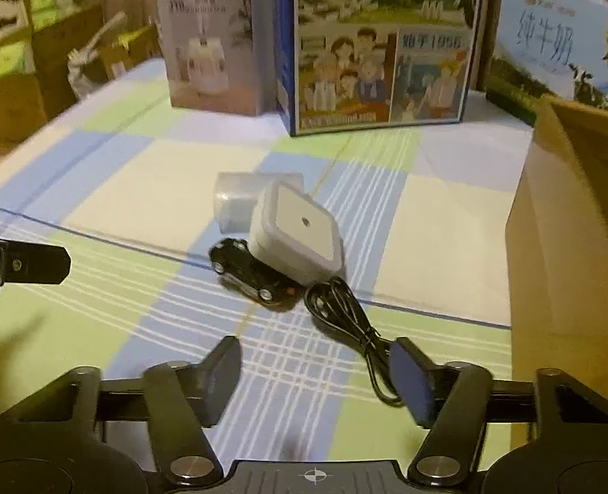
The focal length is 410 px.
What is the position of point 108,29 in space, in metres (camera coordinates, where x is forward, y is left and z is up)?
(1.015, 0.574, 0.633)

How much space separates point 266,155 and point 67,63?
101.0cm

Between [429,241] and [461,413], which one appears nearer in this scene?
[461,413]

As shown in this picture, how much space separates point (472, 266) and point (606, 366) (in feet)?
0.640

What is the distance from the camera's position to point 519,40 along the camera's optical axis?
0.455 m

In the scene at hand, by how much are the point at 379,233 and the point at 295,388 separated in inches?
6.00

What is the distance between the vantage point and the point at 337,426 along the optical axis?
8.36 inches

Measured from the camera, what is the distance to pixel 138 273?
301 millimetres

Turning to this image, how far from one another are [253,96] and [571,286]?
1.355 feet

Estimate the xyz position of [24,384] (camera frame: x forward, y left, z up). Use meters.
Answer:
(0.221, 0.183, -0.090)

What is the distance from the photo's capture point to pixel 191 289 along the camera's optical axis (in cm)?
28.9

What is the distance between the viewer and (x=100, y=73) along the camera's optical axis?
103.0cm

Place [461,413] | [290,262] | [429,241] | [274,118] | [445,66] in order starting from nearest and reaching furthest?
1. [461,413]
2. [290,262]
3. [429,241]
4. [445,66]
5. [274,118]

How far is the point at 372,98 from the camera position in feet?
1.445

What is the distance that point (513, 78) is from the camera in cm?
49.2

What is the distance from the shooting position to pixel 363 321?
248 millimetres

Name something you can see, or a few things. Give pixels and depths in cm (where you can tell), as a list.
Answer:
- flat light-blue milk box (596, 47): 35.2 cm
- grey humidifier box (209, 36): 43.6 cm
- clear plastic case (236, 193)
- small black toy car (254, 275): 27.7 cm
- tall blue milk carton (383, 8): 37.2 cm
- open cardboard box (596, 250): 13.7 cm

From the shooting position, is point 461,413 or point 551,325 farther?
point 551,325
